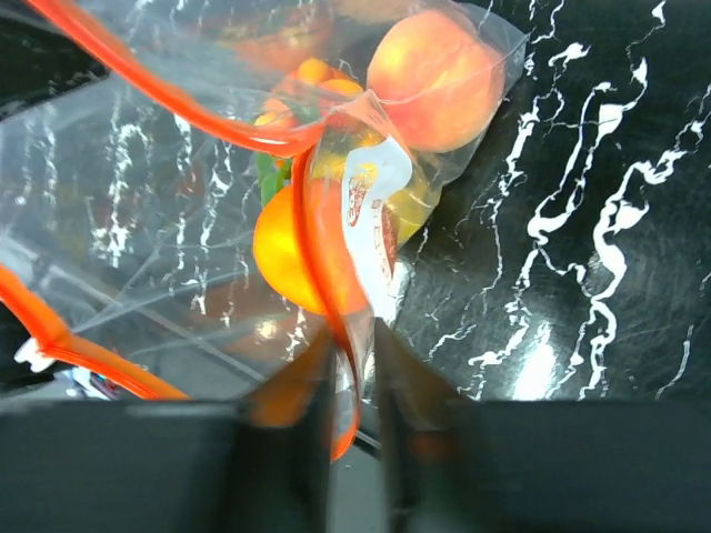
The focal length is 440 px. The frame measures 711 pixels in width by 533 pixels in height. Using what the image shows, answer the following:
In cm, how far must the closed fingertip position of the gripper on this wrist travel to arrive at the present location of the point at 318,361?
4.8

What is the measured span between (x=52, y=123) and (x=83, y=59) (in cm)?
52.0

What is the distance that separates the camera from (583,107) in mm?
274

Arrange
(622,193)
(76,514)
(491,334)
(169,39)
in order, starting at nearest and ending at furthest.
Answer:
1. (76,514)
2. (622,193)
3. (491,334)
4. (169,39)

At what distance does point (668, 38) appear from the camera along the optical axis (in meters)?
0.252

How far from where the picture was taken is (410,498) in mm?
61

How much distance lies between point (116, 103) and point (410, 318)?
1.298 feet

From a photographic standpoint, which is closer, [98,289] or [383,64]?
[383,64]

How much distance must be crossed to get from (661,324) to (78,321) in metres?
0.561

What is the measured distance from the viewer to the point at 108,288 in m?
0.531

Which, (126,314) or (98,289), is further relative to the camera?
(98,289)

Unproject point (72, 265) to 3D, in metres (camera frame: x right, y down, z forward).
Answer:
(-0.379, -0.007, 0.569)

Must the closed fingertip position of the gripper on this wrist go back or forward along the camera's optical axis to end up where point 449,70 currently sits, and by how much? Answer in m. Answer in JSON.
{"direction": "forward", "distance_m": 0.087}

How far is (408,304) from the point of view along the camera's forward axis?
33.8cm

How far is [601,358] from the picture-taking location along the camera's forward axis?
28.3 centimetres

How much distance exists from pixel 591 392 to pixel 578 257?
3.58 inches

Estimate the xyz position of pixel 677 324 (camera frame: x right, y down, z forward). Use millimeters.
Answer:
(194, 33, 263)

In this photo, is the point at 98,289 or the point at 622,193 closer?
the point at 622,193

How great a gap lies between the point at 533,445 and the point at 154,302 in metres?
0.499

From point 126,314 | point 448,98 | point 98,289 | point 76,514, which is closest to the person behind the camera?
point 76,514

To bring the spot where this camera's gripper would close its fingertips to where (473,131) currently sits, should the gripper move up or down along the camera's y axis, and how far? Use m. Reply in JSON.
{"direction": "up", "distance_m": 0.102}

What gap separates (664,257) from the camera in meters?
0.262

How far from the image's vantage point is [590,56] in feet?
0.884

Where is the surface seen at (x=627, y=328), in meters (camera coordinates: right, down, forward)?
(0.170, 0.036, 0.275)

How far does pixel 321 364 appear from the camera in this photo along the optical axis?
0.101 meters

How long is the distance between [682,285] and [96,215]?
0.587 m

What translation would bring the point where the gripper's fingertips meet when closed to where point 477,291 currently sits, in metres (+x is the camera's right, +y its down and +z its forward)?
(0.086, -0.005, 0.165)
